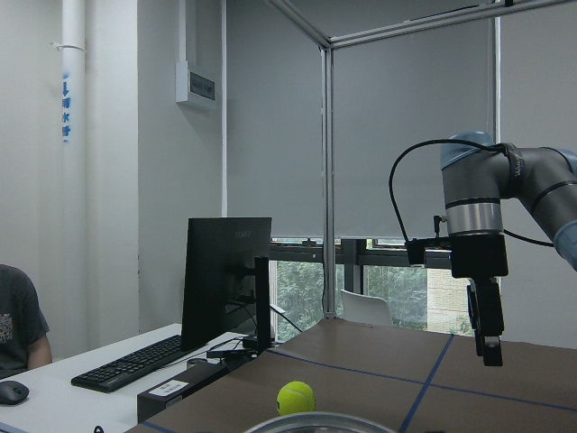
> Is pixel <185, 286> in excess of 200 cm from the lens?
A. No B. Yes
A
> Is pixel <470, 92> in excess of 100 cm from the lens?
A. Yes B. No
A
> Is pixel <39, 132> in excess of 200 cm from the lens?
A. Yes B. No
A
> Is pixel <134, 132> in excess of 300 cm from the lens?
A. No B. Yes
A
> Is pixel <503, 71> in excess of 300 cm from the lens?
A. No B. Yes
A
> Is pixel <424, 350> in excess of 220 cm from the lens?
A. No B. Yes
A
